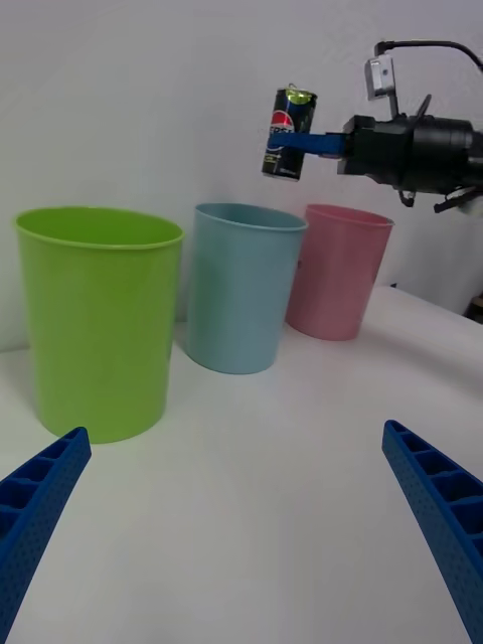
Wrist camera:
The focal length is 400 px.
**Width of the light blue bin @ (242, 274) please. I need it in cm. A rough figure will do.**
13 centimeters.

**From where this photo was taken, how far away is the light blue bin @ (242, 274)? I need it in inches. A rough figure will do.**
19 inches.

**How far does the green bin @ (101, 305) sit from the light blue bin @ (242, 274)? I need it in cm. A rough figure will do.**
19 centimeters.

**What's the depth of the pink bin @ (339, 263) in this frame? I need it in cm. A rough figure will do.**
61 centimeters.

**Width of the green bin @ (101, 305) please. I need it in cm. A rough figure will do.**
13 centimeters.

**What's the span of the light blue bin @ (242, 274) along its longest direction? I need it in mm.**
249 millimeters.

